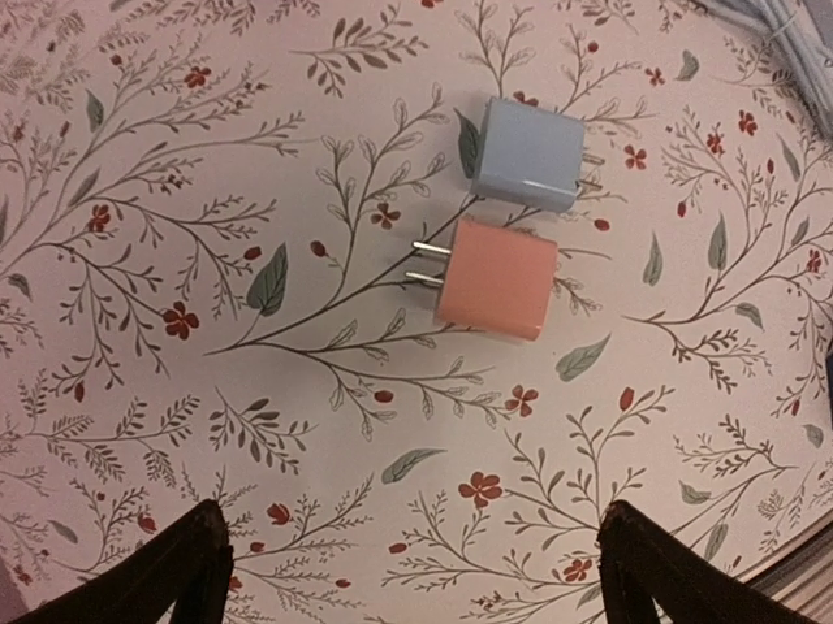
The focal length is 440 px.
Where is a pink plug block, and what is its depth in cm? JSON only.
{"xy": [501, 269], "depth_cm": 16.8}
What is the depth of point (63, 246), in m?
0.191
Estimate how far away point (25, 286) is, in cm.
19.1
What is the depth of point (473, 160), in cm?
19.4
